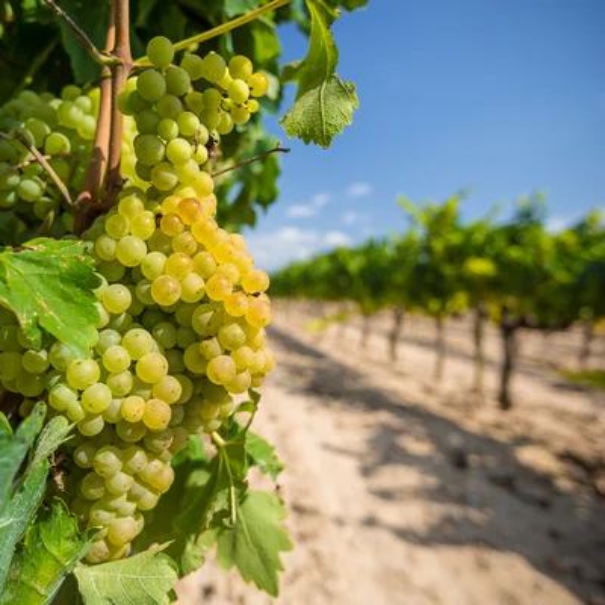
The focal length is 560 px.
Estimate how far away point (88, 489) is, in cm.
25.7
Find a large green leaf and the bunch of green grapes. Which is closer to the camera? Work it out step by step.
Large green leaf: pixel (32, 286), depth ≈ 23.3 cm
Bunch of green grapes: pixel (150, 301), depth ≈ 26.6 cm
Depths: 23.3 < 26.6
Answer: large green leaf
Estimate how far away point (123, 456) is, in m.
0.263
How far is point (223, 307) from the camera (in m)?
0.263
